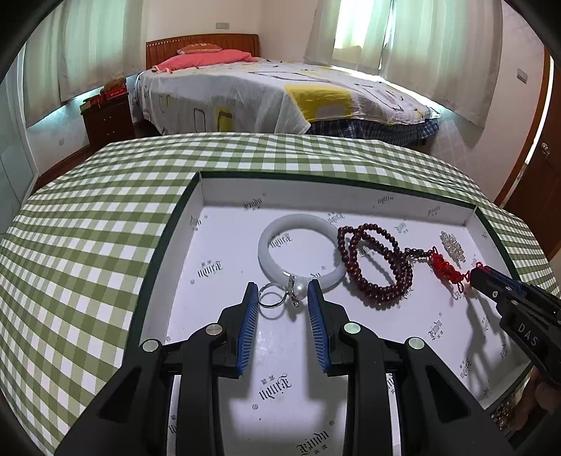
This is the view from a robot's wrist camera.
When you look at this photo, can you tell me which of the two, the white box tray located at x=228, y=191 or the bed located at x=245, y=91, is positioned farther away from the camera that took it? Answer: the bed
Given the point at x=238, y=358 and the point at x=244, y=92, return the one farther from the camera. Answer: the point at x=244, y=92
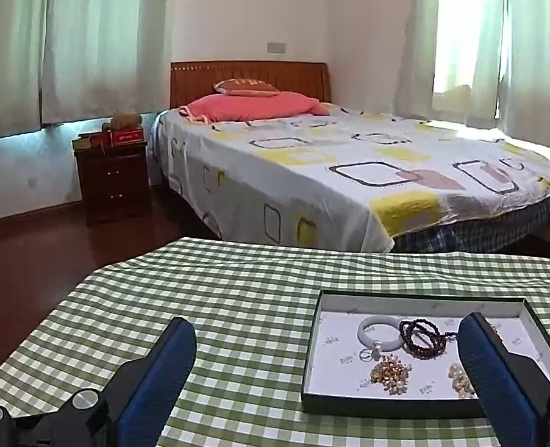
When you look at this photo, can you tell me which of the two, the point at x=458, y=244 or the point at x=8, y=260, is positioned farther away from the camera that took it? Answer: the point at x=8, y=260
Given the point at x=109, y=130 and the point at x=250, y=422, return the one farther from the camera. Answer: the point at x=109, y=130
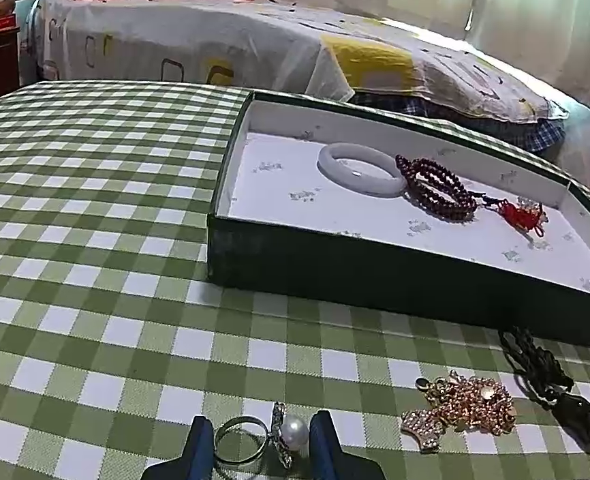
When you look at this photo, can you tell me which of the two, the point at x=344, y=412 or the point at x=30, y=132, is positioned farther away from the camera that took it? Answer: the point at x=30, y=132
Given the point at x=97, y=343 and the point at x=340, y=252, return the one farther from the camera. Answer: the point at x=340, y=252
